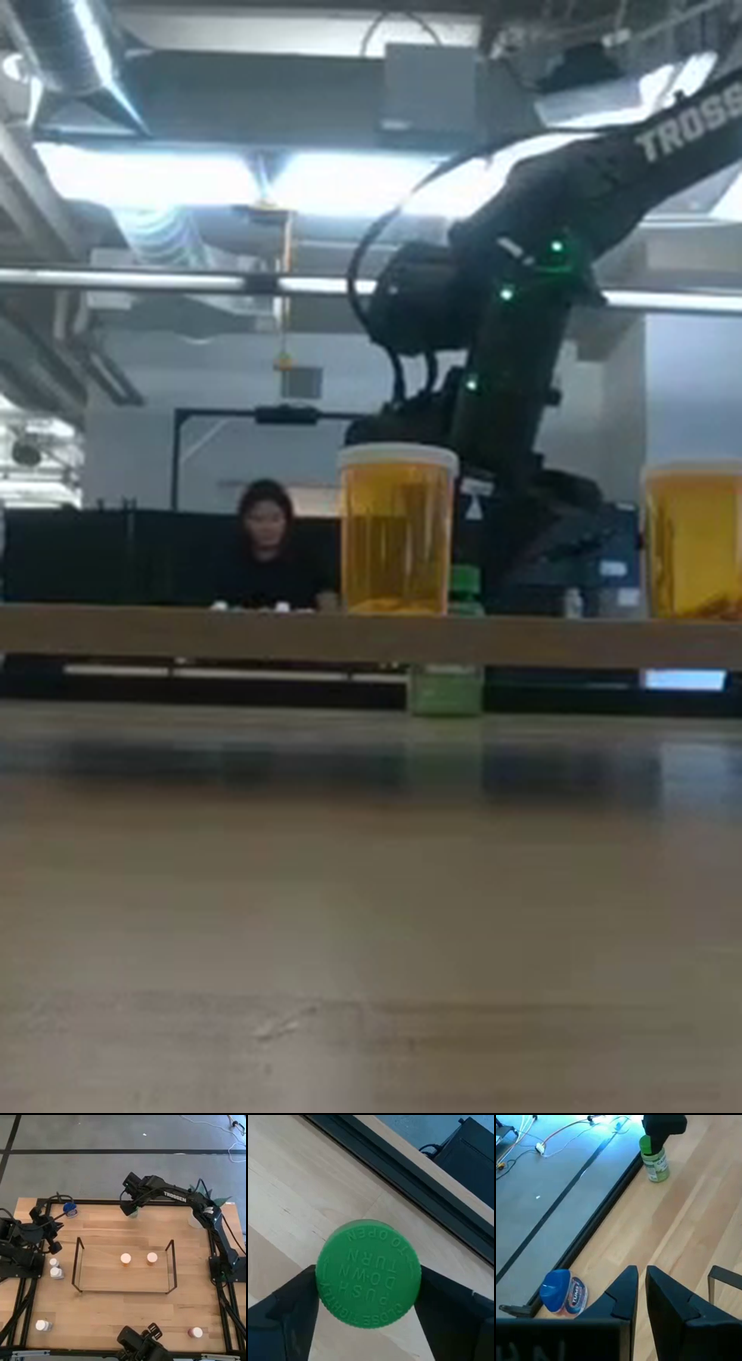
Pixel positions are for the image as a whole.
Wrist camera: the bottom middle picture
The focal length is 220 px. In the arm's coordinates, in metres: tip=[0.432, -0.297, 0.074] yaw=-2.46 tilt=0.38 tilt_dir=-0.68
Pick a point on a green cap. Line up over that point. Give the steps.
Green cap: at (325, 1279)
Spot straight below the gripper: (366, 1275)
Offset right in the picture ≈ -0.017 m
Offset up in the picture ≈ 0.001 m
Picture right, in the arm's axes = (cos(yaw), sin(yaw)) = (cos(-2.46), sin(-2.46)) = (-0.777, -0.630)
Picture up, in the arm's axes = (-sin(yaw), cos(yaw)) = (0.630, -0.777)
Move = offset right × picture right + offset up × picture up = -0.017 × (-0.777, -0.630) + 0.001 × (0.630, -0.777) = (0.014, 0.010) m
Goal = tip + move = (0.432, -0.297) + (0.014, 0.010) = (0.446, -0.287) m
Distance to move = √(0.014² + 0.010²) = 0.017 m
Lined up before moving (within 0.02 m)? 0.017 < 0.02, so yes
